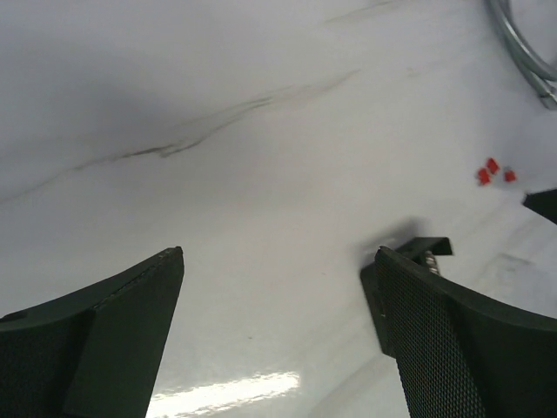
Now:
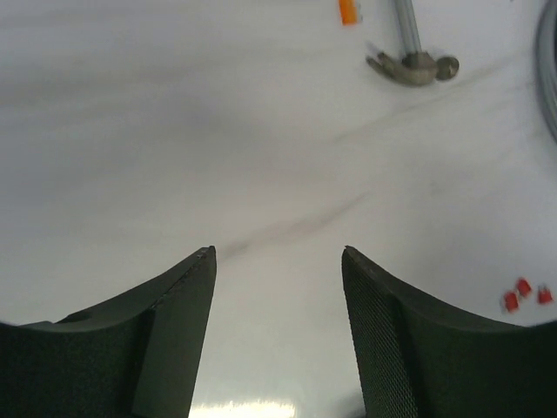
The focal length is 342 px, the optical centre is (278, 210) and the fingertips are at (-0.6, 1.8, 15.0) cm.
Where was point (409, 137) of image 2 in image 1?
[385, 27]
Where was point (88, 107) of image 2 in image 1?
out of view
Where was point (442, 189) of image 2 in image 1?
[418, 74]
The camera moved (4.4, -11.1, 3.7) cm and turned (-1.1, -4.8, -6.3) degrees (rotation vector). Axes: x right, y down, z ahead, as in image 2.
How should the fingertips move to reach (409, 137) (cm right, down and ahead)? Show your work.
In image 1: (385, 27)
Lens distortion: small
Without the rotation = (385, 27) rotated by (1.1, 4.8, 6.3) degrees = (440, 27)
Parallax in y = 27 − 137 = -110 px
Pixels from centre = 27 − 210 = -183 px
Depth = (focal length × move down − pixels from centre × move ahead) ÷ parallax = (342 × (-11.1) − (-183) × 3.7) ÷ (-110) = (-3796.2 − (-677.1)) ÷ (-110) = -3119.1 ÷ (-110) = 28.4 cm
Right of the camera = (x − centre x) × depth ÷ focal length = (409 − 278) × 28.4 ÷ 342 = 10.9 cm
Down from the camera = (y − centre y) × depth ÷ focal length = (137 − 210) × 28.4 ÷ 342 = -6.1 cm
From the fingertips = (right, down, depth) − fingertips = (10.9, -6.1, 28.4) − (-0.6, 1.8, 15.0) = (11.5, -7.9, 13.4) cm
Would the fingertips close on that exact spot? no
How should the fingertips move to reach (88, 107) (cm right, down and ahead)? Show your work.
In image 1: out of view, so can't triangulate
Depth ≈ 18.3 cm
Right of the camera ≈ -10.3 cm
Down from the camera ≈ -5.6 cm
From the fingertips = (right, down, depth) − fingertips = (-10.3, -5.6, 18.3) − (-0.6, 1.8, 15.0) = (-9.7, -7.4, 3.3) cm
Would the fingertips close on that exact spot? no
